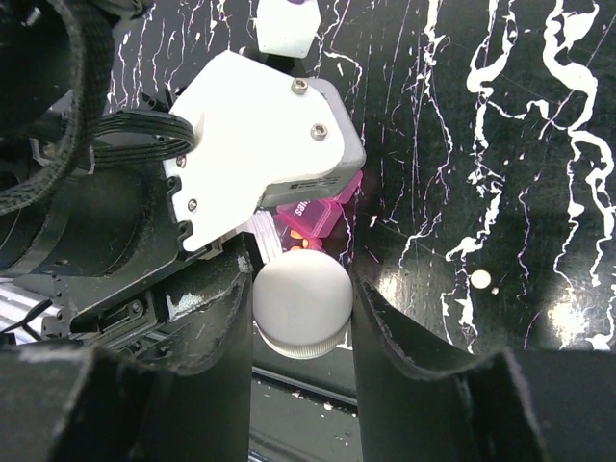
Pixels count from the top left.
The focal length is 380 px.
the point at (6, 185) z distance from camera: 11 centimetres
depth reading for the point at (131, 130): 13 centimetres
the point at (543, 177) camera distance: 20 centimetres
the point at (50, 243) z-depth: 12 centimetres
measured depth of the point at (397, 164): 25 centimetres
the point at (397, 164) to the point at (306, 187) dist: 13 centimetres
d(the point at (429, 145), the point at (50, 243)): 21 centimetres
